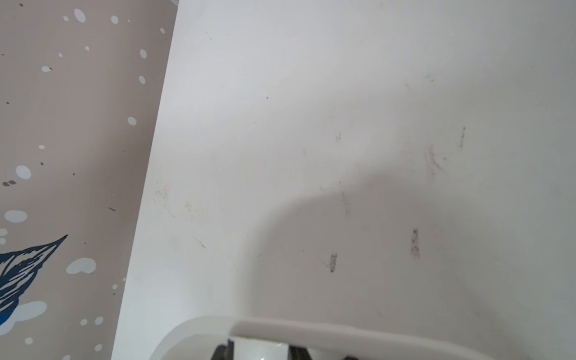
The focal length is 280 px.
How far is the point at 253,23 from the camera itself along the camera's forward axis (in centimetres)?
22.3

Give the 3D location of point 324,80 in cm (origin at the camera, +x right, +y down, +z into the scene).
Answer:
(2.1, -5.6, 17.5)

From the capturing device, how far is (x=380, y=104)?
15.3 cm

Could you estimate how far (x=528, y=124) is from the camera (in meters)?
0.12

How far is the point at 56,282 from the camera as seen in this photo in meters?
0.25

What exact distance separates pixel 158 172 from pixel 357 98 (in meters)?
0.19

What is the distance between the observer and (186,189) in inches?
8.83

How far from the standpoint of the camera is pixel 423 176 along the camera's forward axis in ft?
0.44

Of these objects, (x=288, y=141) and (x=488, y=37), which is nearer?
(x=488, y=37)

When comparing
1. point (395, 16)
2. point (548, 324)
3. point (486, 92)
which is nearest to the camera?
point (548, 324)

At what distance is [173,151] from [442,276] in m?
0.22

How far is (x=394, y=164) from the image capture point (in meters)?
0.14

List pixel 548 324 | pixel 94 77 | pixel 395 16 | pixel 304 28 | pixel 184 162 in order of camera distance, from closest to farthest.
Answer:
pixel 548 324 → pixel 395 16 → pixel 304 28 → pixel 184 162 → pixel 94 77

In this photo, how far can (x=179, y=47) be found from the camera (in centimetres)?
27.7

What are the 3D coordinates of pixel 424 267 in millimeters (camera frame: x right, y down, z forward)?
(58, 36, 125)

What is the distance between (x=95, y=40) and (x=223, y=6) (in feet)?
0.51

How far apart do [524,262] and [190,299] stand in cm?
18.8

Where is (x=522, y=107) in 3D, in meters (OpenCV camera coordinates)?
(0.092, -0.027, 0.122)

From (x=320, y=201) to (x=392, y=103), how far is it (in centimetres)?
6.0

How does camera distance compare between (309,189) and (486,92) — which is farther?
(309,189)

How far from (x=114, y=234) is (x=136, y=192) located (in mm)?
51

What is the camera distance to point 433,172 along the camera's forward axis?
0.13 metres

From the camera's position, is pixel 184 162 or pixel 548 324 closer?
pixel 548 324
